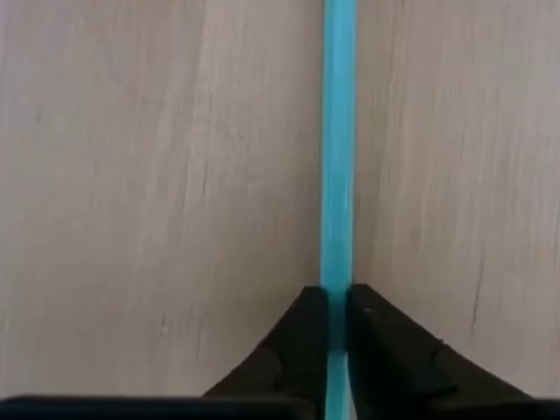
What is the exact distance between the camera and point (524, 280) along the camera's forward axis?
0.10 m

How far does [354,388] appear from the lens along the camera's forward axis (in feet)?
0.24

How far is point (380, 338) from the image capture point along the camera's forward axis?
0.241 feet

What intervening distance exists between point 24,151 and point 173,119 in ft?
0.10

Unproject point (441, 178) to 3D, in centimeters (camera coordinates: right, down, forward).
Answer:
(3.5, -0.7, 9.7)

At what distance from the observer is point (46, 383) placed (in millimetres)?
93

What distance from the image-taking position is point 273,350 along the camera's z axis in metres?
0.07

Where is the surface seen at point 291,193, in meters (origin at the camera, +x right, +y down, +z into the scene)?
(0.002, -0.003, 0.095)

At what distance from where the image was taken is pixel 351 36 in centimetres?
9.5

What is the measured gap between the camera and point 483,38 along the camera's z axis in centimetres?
9.7

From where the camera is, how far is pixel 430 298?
97 mm

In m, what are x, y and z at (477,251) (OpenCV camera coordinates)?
(0.043, 0.009, 0.097)

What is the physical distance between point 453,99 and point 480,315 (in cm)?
4.7

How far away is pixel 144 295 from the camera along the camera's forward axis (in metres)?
0.09

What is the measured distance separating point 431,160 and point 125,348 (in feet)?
0.25

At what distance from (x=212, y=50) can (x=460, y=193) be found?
6.1 cm
